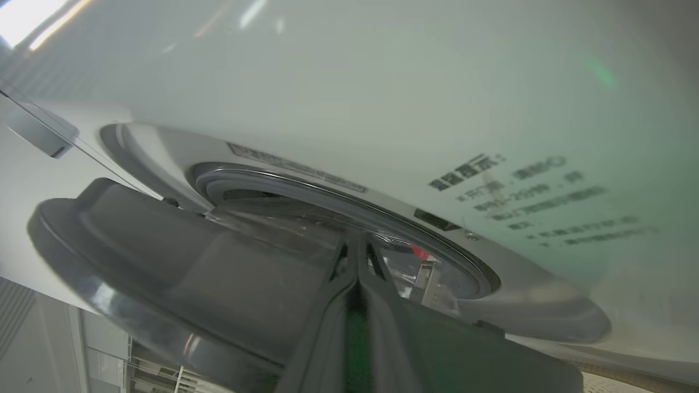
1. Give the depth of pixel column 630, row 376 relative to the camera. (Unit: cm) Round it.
Roughly 27cm
